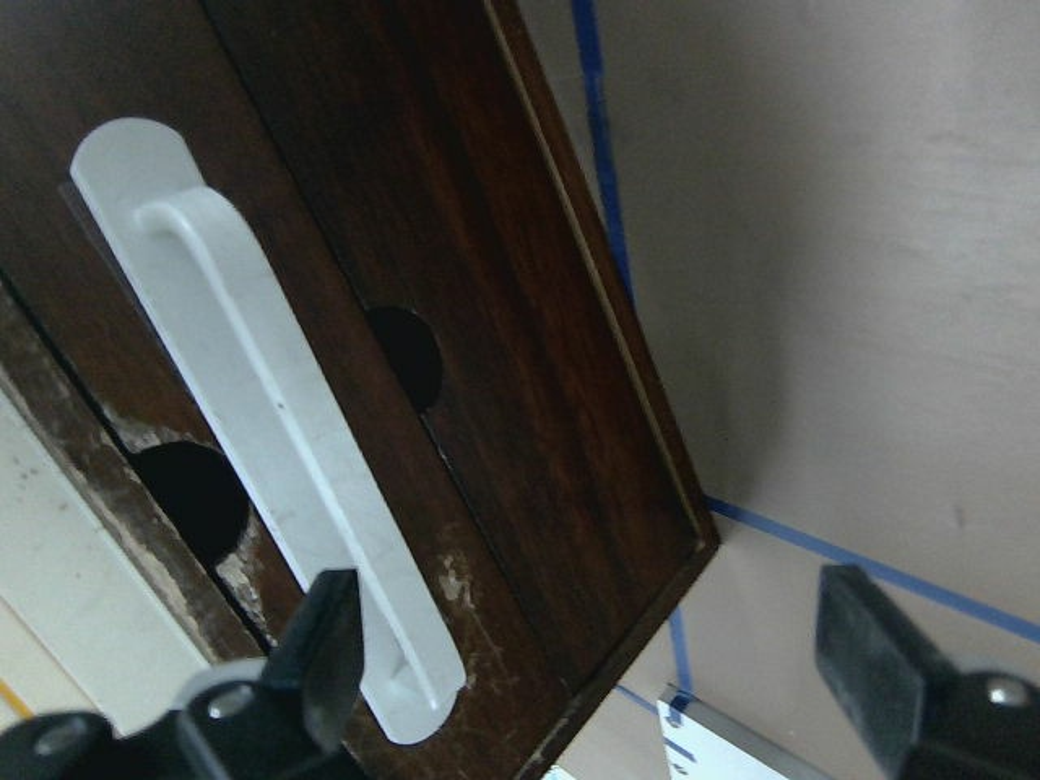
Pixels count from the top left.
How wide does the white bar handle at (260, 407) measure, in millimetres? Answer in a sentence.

The white bar handle at (260, 407) is roughly 33 millimetres across.

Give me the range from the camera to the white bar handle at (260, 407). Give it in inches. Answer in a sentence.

The white bar handle at (260, 407) lies at roughly 8 inches from the camera.

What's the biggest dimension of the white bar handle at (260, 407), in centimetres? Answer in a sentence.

Measured along its longest side, the white bar handle at (260, 407) is about 18 centimetres.

